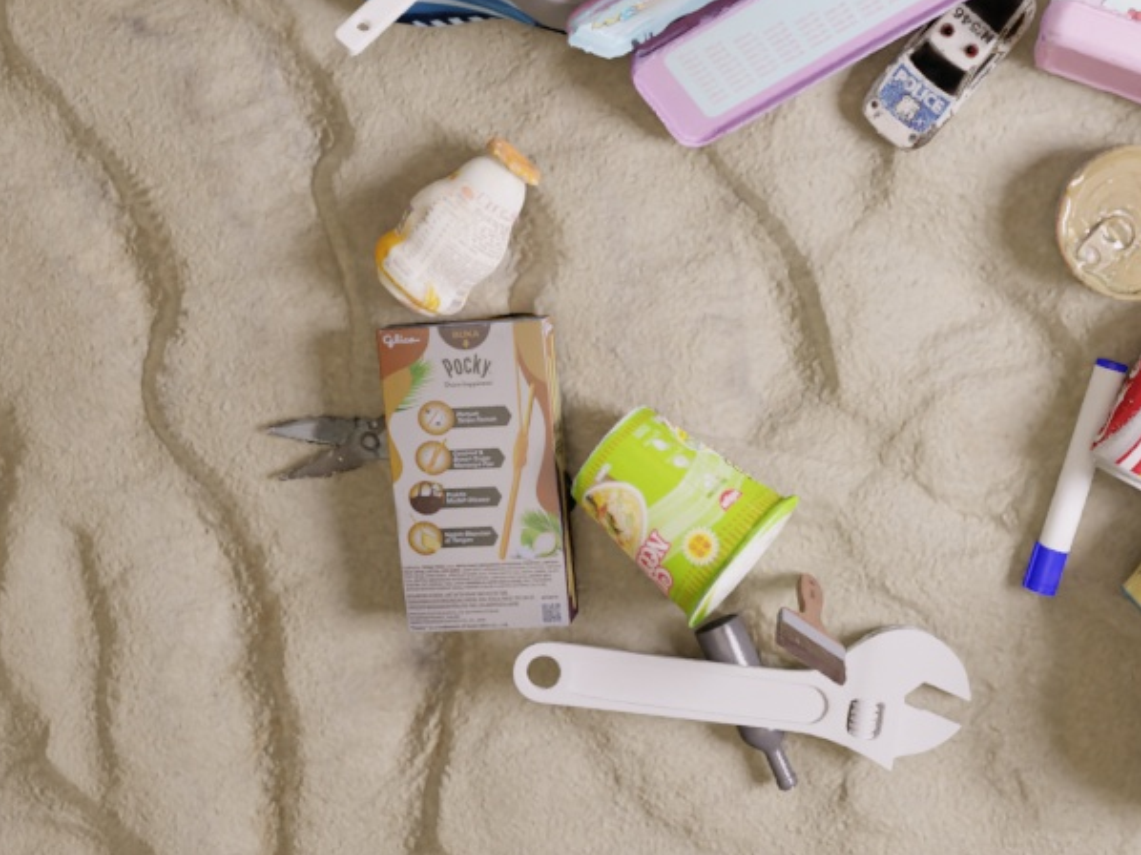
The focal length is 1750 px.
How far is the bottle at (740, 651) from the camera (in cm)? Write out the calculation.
Endpoints: (716, 617), (792, 788)
True size ≈ 11.5 cm
Size in the image = √((792 − 716)² + (788 − 617)²) = 187 px
Distance = focal length × true size ÷ size in the image = 1750 × 11.5 ÷ 187 = 107.6 cm
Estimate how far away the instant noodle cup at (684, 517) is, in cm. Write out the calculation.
Endpoints: (598, 442), (753, 567)
True size ≈ 11.7 cm
Size in the image = √((753 − 598)² + (567 − 442)²) = 199 px
Distance = focal length × true size ÷ size in the image = 1750 × 11.7 ÷ 199 = 102.9 cm
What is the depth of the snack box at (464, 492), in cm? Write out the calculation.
Endpoints: (468, 318), (496, 629)
True size ≈ 18.9 cm
Size in the image = √((496 − 468)² + (629 − 318)²) = 312 px
Distance = focal length × true size ÷ size in the image = 1750 × 18.9 ÷ 312 = 106.0 cm
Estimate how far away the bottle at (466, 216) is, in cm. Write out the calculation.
Endpoints: (524, 155), (397, 301)
True size ≈ 11.4 cm
Size in the image = √((524 − 397)² + (301 − 155)²) = 194 px
Distance = focal length × true size ÷ size in the image = 1750 × 11.4 ÷ 194 = 102.8 cm
